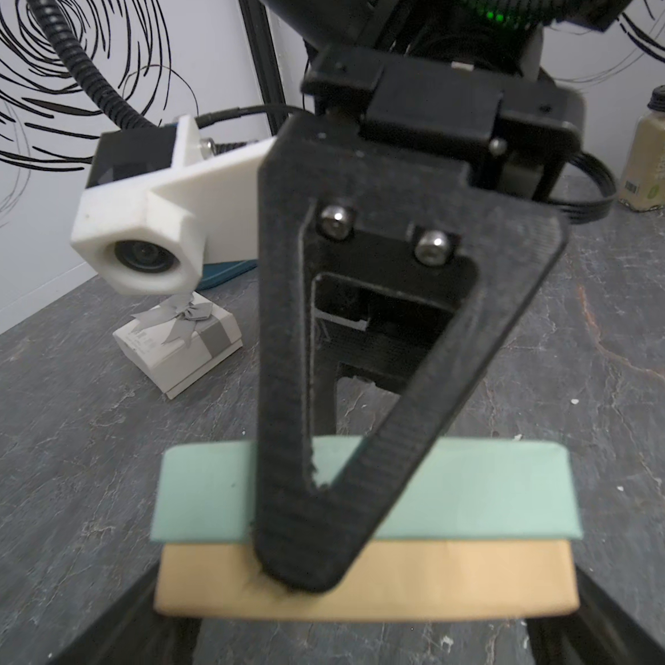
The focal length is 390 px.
The remaining forward travel before the fingers are even with the white box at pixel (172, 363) is 194mm.
The lateral offset of the white box from the gripper fingertips is 151mm left.
